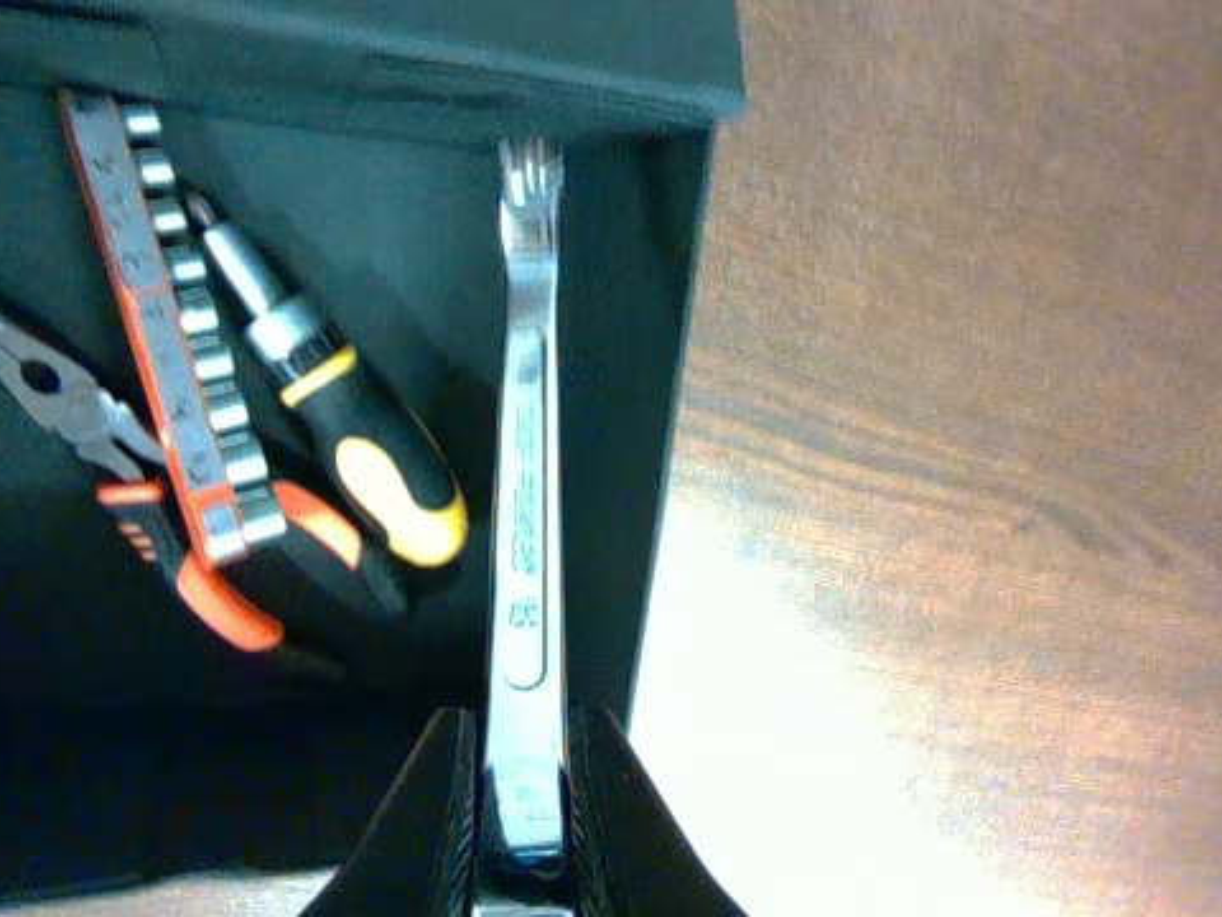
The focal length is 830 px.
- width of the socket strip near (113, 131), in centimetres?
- The physical width of the socket strip near (113, 131) comes out to 2.1 centimetres.
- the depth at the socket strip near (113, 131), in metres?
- Measured from the camera, the socket strip near (113, 131) is 0.199 metres away.
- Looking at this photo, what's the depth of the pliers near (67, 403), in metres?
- The z-distance from the camera to the pliers near (67, 403) is 0.215 metres.
